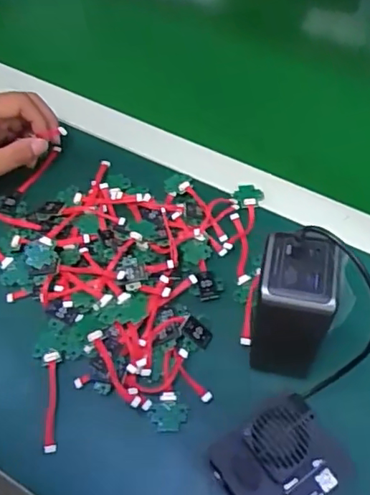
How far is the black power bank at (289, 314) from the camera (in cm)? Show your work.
Endpoints: (308, 234), (283, 375)
Actual span ≈ 10.2 cm
Apparent span = sqrt((308 - 283)^2 + (375 - 234)^2) = 143 px
Focal length ≈ 550 px
Depth = focal length * actual span / apparent span = 550 * 10.2 / 143 = 39.2 cm
